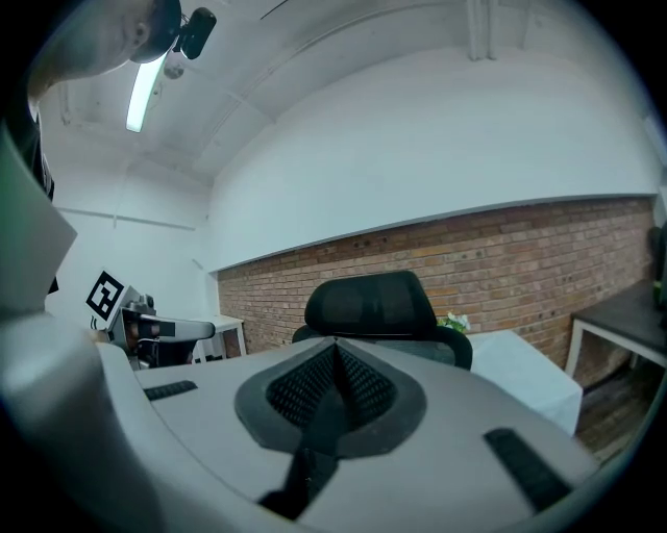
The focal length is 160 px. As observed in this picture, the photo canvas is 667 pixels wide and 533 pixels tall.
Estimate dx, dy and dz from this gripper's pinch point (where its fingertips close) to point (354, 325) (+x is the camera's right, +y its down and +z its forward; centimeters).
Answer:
(5.8, 11.0, 30.1)

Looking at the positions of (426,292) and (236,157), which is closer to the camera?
(426,292)

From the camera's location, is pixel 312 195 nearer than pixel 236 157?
Yes

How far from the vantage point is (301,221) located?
1.077 meters

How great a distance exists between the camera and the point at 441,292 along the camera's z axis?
764 mm

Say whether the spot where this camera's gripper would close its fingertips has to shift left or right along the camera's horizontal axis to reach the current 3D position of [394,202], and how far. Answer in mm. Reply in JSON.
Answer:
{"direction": "right", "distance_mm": 320}

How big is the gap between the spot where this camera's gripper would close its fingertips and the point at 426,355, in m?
0.334

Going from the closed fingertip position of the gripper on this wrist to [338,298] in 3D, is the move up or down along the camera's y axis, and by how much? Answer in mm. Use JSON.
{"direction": "down", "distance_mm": 42}

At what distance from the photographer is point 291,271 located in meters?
1.281

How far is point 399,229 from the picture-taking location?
88.4cm

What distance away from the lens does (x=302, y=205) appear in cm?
107.8

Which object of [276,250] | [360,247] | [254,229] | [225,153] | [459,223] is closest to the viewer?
[459,223]

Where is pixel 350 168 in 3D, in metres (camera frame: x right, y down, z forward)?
(0.093, -0.614, 0.908)

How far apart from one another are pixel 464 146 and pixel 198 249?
3067 mm

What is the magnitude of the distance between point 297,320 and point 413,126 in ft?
5.244

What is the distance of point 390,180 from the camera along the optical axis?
2.602 feet

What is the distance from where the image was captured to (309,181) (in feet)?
3.488

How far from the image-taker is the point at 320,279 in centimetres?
114.1

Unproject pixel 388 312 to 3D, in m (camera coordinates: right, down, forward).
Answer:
(0.127, 0.117, 0.364)

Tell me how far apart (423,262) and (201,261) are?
8.933 feet

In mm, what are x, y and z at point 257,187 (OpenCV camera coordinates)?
(-768, -759, 1375)

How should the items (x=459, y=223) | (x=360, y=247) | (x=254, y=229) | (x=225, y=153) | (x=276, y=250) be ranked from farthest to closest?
(x=225, y=153) > (x=254, y=229) > (x=276, y=250) > (x=360, y=247) > (x=459, y=223)

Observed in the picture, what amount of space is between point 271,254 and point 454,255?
1.305 m

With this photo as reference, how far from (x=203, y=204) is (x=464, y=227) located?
3180mm

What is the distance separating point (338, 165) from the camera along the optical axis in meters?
0.952

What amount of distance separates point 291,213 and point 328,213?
33.5cm
